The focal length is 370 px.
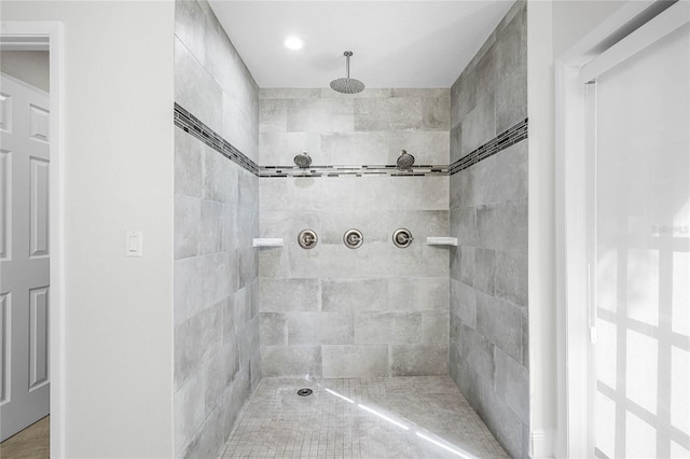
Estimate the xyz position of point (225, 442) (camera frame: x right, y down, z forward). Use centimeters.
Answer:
(-70, 124, 218)

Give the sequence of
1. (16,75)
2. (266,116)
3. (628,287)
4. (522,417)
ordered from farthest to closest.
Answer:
1. (266,116)
2. (16,75)
3. (522,417)
4. (628,287)

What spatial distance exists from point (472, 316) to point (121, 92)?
2410mm

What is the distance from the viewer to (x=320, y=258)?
3.12 metres

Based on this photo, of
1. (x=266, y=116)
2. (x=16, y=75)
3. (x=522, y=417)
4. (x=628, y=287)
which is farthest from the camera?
(x=266, y=116)

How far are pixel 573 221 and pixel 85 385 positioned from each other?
225 centimetres

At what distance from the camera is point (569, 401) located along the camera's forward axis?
1.74 metres

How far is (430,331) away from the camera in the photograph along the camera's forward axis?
315 centimetres

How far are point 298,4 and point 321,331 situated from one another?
2.34m

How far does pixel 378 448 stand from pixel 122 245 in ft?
5.68

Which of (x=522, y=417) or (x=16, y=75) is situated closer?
(x=522, y=417)

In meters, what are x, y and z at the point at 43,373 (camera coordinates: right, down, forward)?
(-2.04, 0.98, 2.53)

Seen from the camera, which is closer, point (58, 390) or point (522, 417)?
point (58, 390)

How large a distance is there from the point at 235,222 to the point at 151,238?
0.87 meters

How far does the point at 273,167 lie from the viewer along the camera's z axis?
3.11m

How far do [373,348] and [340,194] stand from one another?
1.32 metres

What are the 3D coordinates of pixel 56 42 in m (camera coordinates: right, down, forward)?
(-1.19, -0.77, 1.54)

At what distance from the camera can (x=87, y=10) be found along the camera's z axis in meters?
1.55

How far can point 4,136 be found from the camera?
2.27m

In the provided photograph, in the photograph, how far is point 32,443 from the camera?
2.21 meters

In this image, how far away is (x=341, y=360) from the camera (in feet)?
10.3

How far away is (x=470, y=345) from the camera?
265 centimetres
